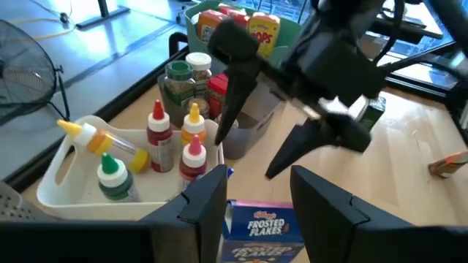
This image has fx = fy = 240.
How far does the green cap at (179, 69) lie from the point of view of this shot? about 15.4 in
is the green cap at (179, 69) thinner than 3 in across yes
